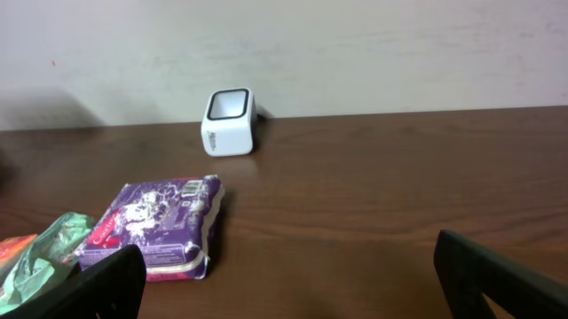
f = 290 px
Q1. To make the purple pack's bounding box enclose the teal packet near (42, 268) as well, do you extend it on the left or right side?
A1. Left.

Q2. If this photo were cropped to just its left half, would most of the purple pack survive the crop?
A2. Yes.

Q3. If you push the teal packet near (42, 268) toward the centre of the photo, on which side of it are you, right or left?
A3. Left.

Q4. Suppose the image is a map with north at the top. Is the purple pack north of the teal packet near (42, 268)?
A4. Yes.

